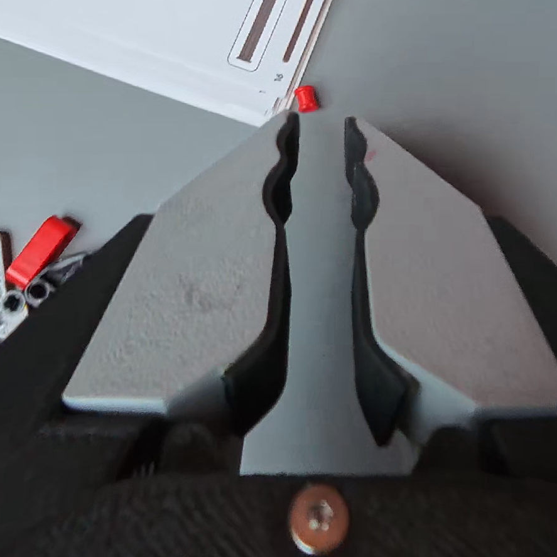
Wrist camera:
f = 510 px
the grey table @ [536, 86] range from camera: 17.1 cm.
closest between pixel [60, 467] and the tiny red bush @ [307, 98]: Pixel [60, 467].
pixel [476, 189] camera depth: 17.3 cm.
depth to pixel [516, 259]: 8.3 cm.
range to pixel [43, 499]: 6.4 cm.
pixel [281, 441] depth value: 17.6 cm.
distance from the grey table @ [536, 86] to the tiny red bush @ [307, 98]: 8.8 cm.
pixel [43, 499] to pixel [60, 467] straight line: 0.3 cm.
